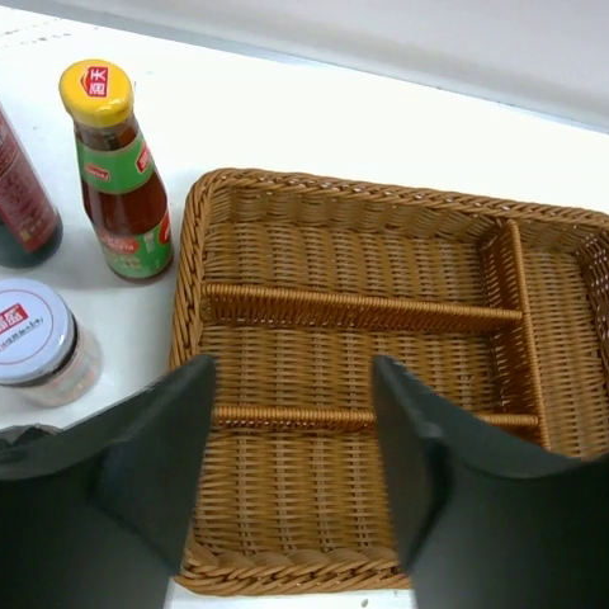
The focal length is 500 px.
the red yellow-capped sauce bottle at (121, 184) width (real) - 4.1 centimetres.
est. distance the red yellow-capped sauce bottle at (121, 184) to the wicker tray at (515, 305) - 31.5 centimetres.
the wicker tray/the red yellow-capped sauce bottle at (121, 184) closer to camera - The red yellow-capped sauce bottle.
